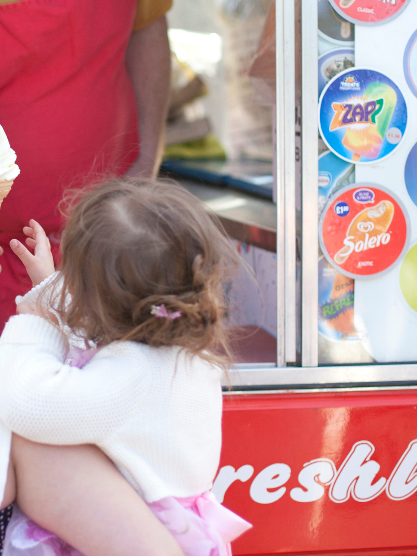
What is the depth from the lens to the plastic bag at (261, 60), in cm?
363.9
